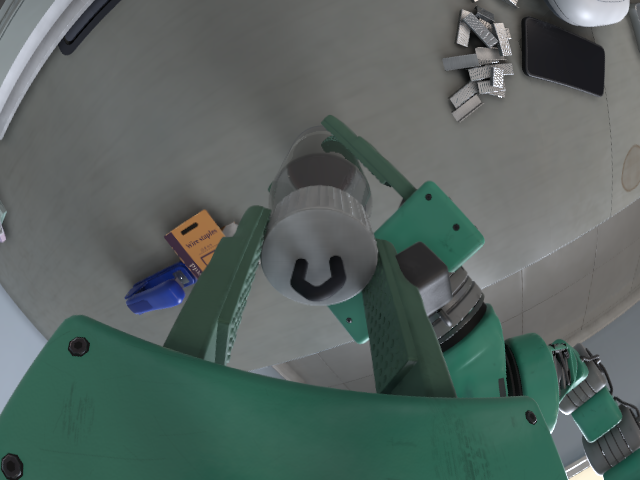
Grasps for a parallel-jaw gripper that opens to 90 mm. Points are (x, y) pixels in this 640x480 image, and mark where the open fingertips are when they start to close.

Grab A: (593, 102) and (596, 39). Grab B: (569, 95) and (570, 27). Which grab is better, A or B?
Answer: B

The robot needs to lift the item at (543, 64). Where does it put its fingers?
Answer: [[565, 24], [565, 94]]

